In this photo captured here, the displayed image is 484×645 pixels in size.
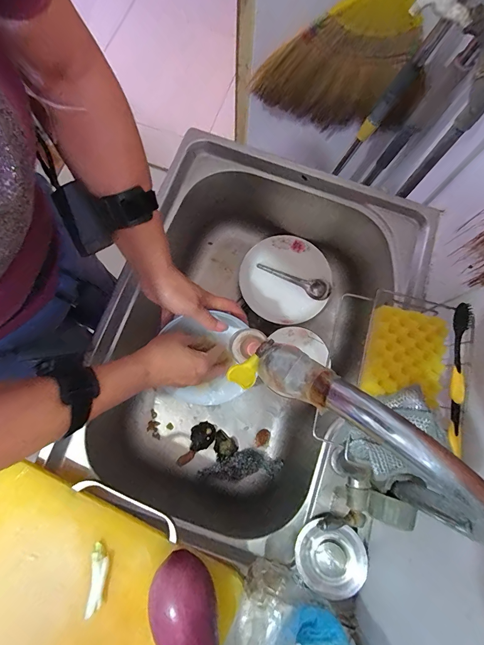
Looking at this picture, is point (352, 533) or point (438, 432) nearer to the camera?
point (438, 432)

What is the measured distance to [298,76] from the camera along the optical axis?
0.78 metres

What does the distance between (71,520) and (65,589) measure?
6.8 centimetres

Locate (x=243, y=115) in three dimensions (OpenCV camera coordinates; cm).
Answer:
(0.3, -62.8, 100.8)

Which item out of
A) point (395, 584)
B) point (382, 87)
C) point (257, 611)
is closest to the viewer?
point (395, 584)

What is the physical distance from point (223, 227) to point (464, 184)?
17.67 inches

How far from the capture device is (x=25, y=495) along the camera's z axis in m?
0.39

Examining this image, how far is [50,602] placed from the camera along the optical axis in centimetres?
37.1

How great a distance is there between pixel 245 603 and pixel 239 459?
0.727 ft

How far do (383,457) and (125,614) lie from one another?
0.34m

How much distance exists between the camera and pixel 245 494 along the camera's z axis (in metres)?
0.56

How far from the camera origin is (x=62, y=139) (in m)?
0.32

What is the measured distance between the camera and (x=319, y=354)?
0.60 metres

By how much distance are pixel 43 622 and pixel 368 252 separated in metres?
0.67

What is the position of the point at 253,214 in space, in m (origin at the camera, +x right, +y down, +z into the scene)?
(0.023, -0.217, 0.670)

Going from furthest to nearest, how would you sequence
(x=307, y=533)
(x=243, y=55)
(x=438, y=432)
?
1. (x=243, y=55)
2. (x=307, y=533)
3. (x=438, y=432)

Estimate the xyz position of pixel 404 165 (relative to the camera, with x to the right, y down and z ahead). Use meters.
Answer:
(0.398, -0.384, 0.814)

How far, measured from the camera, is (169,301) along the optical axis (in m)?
0.40

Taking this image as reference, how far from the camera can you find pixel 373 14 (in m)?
0.64

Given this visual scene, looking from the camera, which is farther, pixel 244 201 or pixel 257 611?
pixel 244 201

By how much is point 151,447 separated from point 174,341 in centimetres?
26.5

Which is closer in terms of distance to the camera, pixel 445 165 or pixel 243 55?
pixel 445 165

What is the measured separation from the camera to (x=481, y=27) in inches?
18.50
